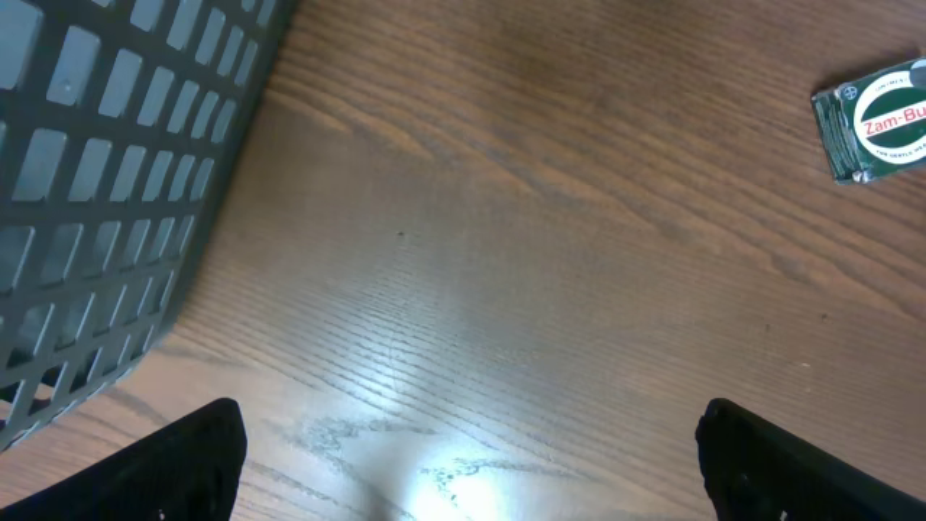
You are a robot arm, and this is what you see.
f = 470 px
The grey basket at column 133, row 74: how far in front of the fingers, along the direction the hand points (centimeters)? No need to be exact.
Roughly 12 cm.
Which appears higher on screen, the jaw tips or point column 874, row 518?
The jaw tips.
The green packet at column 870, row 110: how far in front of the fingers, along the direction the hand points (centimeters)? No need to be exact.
Roughly 23 cm.
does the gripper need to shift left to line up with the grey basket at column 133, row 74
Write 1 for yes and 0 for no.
1
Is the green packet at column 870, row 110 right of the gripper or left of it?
Right!
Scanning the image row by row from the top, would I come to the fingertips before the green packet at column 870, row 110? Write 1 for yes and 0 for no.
0.
